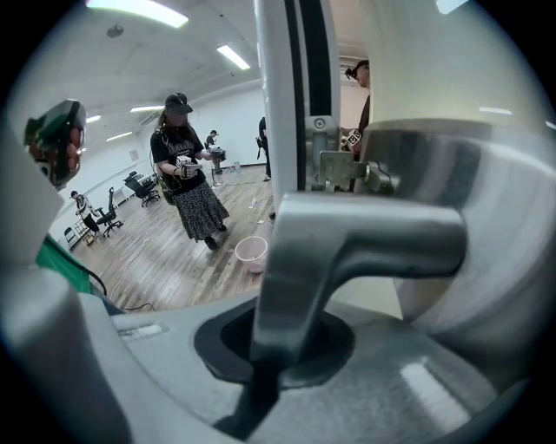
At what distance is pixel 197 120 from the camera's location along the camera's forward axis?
3206 mm

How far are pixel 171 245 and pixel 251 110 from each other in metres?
4.06

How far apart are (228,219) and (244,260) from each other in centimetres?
105.0

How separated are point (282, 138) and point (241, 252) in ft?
3.81

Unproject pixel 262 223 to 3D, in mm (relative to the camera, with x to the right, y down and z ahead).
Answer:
(-240, 23, 1747)

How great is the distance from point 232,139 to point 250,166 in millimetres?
1086

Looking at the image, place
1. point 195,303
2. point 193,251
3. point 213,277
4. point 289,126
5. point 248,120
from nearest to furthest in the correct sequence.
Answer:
point 289,126
point 195,303
point 213,277
point 193,251
point 248,120

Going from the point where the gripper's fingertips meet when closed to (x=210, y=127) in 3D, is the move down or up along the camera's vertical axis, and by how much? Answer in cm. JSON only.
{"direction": "up", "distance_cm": 308.7}

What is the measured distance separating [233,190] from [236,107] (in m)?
2.76

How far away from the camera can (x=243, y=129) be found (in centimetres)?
348.9

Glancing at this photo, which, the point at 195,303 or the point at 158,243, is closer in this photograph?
the point at 195,303

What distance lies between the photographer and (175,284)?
103.7 cm

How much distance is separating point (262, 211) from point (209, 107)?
157.98 inches

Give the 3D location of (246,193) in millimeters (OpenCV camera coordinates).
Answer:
(-689, -558, 2552)

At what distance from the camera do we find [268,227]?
1670 millimetres

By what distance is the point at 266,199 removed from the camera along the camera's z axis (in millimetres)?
2320

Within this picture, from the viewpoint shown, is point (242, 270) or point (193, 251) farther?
point (193, 251)

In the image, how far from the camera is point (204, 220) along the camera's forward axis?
1.26 meters

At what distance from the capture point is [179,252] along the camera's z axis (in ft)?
4.57

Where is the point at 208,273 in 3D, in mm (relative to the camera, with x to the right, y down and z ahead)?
(-707, 514, 1152)

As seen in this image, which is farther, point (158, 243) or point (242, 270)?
point (158, 243)

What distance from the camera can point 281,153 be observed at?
12.5 centimetres

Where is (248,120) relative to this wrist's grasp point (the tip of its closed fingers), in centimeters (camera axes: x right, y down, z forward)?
(-98.2, -310.7, 323.9)

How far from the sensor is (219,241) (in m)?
1.52

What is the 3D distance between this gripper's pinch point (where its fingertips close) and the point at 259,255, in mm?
1204

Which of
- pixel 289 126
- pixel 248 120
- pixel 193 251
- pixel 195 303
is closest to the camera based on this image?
pixel 289 126
